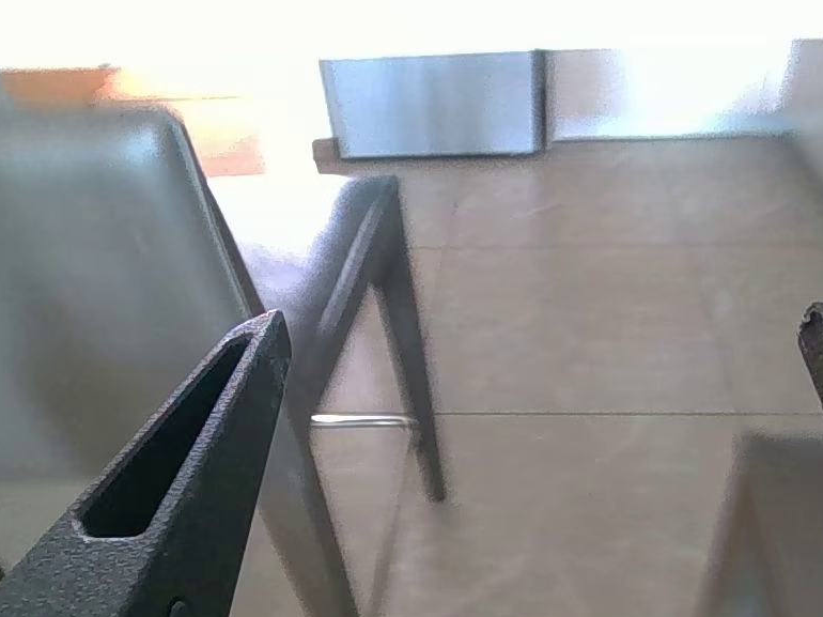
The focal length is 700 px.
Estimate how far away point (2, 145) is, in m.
0.314
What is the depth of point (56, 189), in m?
0.327
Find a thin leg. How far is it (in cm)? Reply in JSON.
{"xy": [295, 511], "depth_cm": 49.7}
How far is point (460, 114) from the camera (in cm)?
199.2
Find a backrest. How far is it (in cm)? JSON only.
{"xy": [25, 276], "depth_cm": 36.2}
